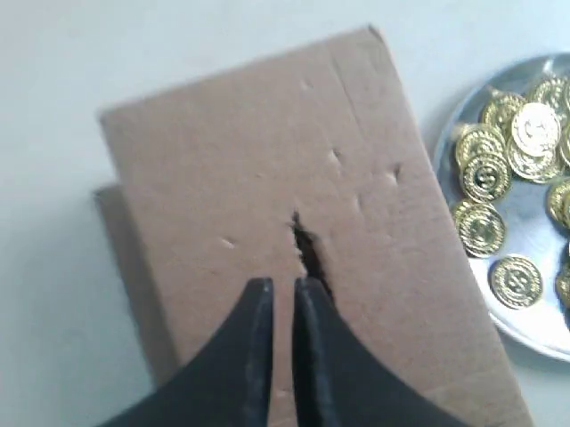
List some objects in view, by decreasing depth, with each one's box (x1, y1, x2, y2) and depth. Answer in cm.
1. gold coin: [527, 77, 568, 125]; 29.8 cm
2. gold coin: [480, 91, 526, 139]; 29.8 cm
3. gold coin: [511, 102, 561, 157]; 29.6 cm
4. gold coin: [546, 179, 570, 225]; 29.6 cm
5. gold coin: [558, 126, 570, 166]; 29.6 cm
6. gold coin: [506, 138, 557, 181]; 29.5 cm
7. gold coin: [455, 125, 505, 168]; 29.5 cm
8. gold coin: [561, 193, 570, 227]; 29.4 cm
9. gold coin: [460, 154, 511, 202]; 29.2 cm
10. gold coin: [451, 198, 475, 227]; 29.1 cm
11. gold coin: [458, 204, 506, 257]; 29.1 cm
12. gold coin: [555, 263, 570, 309]; 29.0 cm
13. gold coin: [490, 255, 543, 310]; 28.9 cm
14. silver metal plate: [433, 53, 570, 362]; 28.5 cm
15. brown cardboard box: [102, 28, 532, 427]; 19.1 cm

